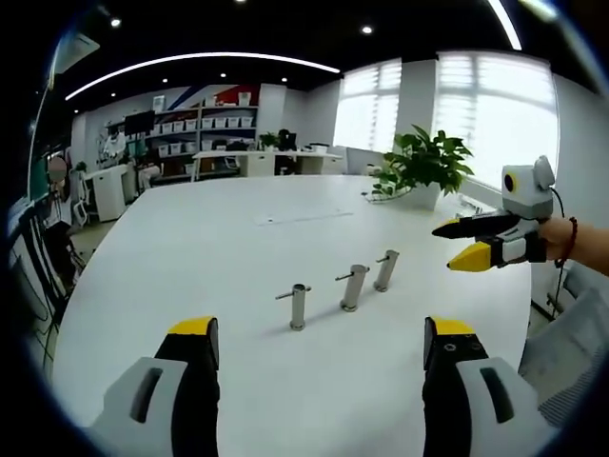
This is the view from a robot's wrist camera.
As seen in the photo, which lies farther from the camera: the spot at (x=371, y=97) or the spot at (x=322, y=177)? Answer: the spot at (x=371, y=97)
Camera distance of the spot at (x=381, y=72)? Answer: roughly 2.82 metres
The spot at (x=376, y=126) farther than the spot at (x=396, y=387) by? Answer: roughly 3.08 metres
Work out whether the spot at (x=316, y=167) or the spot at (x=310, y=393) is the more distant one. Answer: the spot at (x=316, y=167)
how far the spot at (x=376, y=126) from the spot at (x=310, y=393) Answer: roughly 3.89 metres
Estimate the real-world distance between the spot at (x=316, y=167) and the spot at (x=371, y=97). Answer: roughly 1.83 metres
